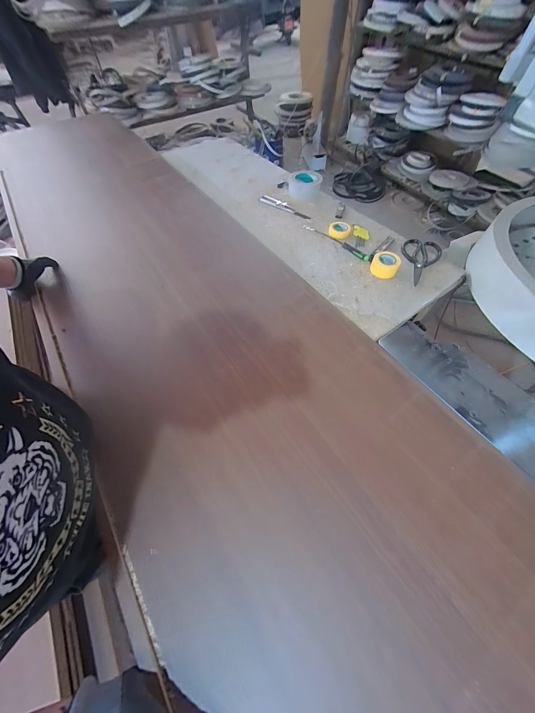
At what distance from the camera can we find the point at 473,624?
31.3 cm

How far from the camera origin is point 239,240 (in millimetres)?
731

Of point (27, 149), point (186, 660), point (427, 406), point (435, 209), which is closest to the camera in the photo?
point (186, 660)

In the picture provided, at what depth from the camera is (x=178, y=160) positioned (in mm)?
969

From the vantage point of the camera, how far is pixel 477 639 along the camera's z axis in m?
0.307

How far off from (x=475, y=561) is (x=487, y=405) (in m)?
0.244

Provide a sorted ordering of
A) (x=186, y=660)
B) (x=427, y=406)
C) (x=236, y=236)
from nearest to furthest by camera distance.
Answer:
1. (x=186, y=660)
2. (x=427, y=406)
3. (x=236, y=236)

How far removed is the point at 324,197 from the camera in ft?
2.841

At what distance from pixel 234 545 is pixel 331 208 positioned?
93.5 cm

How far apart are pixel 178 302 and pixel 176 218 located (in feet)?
1.218

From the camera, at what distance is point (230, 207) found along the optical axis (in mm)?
849

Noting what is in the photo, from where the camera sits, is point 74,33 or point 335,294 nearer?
point 335,294

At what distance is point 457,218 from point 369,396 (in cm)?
248.2

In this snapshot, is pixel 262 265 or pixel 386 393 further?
pixel 262 265

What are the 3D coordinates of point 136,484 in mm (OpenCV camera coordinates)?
(-206, 200, 397)

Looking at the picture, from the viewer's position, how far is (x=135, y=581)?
1.126ft

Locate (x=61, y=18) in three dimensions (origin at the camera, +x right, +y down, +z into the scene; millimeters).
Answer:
(-1026, -1688, 1244)

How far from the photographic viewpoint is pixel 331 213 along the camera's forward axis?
81.9 cm

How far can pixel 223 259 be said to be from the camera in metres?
0.698

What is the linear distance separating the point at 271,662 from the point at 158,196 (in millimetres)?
1121

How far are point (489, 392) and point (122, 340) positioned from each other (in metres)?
0.747

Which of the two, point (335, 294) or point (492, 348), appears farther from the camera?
point (492, 348)

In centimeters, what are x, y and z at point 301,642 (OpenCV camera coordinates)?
(4.3, 35.7, 31.7)
